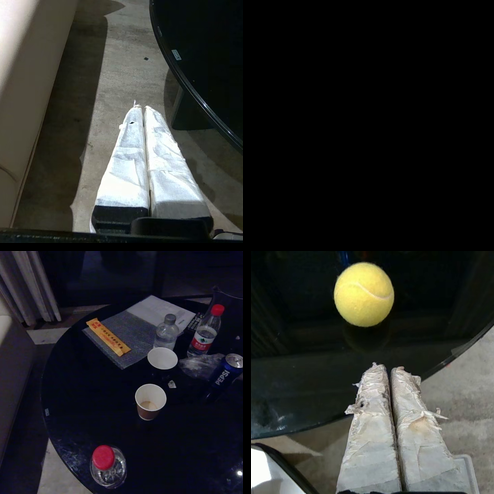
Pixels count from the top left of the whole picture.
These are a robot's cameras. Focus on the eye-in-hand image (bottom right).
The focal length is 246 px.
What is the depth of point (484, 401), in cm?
69.0
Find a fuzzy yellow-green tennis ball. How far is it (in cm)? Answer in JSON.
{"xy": [364, 293], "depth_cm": 24.1}
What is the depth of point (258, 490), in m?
0.428
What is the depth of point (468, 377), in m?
0.716
